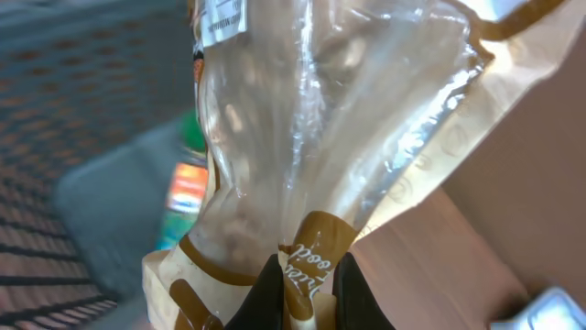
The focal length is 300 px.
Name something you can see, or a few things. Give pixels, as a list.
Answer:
- dark mesh basket (55, 110)
- white barcode label (224, 19)
- clear plastic bag (330, 120)

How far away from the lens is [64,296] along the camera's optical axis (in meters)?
0.31

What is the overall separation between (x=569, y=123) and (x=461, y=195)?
252 millimetres

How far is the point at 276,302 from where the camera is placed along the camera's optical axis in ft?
0.20

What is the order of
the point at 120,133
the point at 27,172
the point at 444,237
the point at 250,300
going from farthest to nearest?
the point at 444,237, the point at 120,133, the point at 27,172, the point at 250,300

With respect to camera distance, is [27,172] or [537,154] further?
[537,154]

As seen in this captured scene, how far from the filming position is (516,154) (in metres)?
0.52

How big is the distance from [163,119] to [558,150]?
64.7cm

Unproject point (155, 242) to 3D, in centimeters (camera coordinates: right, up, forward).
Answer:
(-20.8, -11.4, 44.3)

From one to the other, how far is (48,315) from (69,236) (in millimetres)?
181

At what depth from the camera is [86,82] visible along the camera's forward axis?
36.2 centimetres

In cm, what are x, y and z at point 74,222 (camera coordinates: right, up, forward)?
(-31.8, -8.1, 42.6)

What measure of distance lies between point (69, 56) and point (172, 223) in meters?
0.25

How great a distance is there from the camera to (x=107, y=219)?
439 mm

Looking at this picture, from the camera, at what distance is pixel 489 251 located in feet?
2.02

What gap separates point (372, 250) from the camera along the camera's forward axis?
0.56 meters

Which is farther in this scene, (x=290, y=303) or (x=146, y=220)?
(x=146, y=220)

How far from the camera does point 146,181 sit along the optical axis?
0.47 meters
